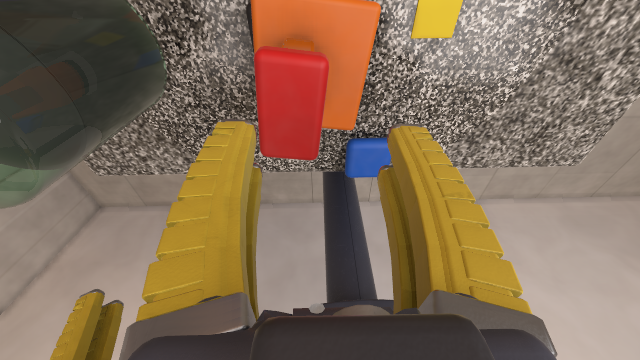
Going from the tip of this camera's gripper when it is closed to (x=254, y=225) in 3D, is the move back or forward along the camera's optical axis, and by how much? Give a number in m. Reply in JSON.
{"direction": "back", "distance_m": 0.029}

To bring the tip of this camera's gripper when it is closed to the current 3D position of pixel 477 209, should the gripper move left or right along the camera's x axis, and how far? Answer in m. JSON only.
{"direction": "right", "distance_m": 0.055}

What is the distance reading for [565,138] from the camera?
0.457 m

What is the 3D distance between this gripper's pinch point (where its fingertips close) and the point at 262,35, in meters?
0.220

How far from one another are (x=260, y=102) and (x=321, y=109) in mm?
53

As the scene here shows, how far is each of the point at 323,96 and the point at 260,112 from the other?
0.057 meters

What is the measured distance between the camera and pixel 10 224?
1.336 metres

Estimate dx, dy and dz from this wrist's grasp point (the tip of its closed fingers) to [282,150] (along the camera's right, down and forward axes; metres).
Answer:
(-0.038, -0.015, 0.084)

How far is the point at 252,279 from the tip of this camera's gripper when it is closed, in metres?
0.081

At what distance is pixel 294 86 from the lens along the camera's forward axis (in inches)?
7.47

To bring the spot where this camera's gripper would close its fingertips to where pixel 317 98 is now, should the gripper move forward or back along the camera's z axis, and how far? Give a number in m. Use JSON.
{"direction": "forward", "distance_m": 0.050}

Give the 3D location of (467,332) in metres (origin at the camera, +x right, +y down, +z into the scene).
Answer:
(0.020, 0.020, 0.031)

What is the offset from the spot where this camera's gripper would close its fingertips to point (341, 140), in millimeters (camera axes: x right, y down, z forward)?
(41, -62, 308)

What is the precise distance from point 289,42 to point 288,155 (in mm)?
131

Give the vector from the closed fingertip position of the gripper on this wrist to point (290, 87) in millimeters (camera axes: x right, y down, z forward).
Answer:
(-25, -61, 44)

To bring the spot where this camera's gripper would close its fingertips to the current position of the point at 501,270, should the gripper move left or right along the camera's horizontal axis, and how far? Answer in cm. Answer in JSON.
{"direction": "right", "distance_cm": 5.0}

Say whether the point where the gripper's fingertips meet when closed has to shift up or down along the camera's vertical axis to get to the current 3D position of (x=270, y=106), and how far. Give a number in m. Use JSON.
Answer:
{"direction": "up", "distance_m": 0.049}

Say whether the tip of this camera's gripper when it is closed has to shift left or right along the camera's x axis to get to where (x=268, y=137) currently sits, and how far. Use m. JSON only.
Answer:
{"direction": "left", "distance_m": 0.050}

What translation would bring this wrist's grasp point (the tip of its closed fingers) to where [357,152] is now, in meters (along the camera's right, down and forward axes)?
(0.069, -0.037, 0.293)

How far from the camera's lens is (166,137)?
0.445 metres
